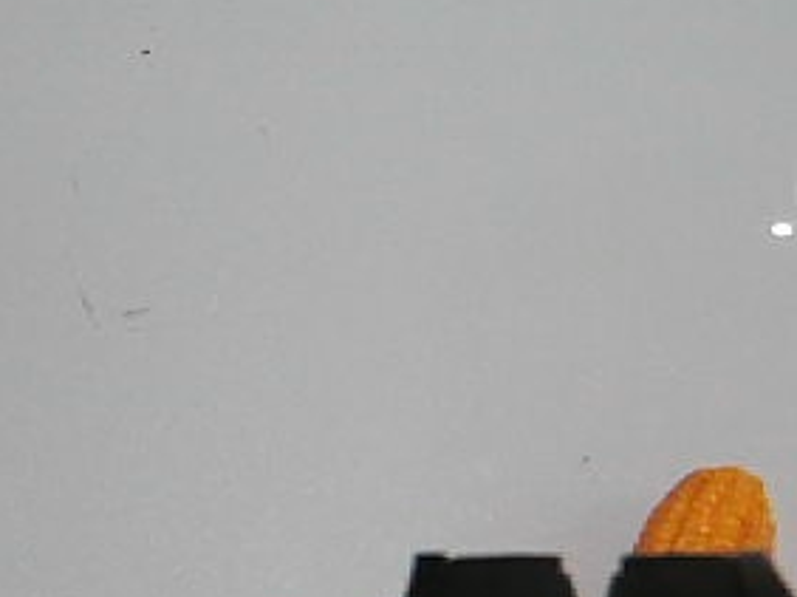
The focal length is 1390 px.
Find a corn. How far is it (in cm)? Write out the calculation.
Pixel: (713, 513)
Endpoints: (654, 510), (770, 510)
Size in pixels = 770 - 654 = 116 px
Real size ≈ 3.4 cm
Depth = focal length × real size / size in pixels = 1390 × 3.4 / 116 = 40.7 cm
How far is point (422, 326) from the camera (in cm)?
53.2
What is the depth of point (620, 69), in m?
0.67
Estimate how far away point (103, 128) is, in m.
0.66
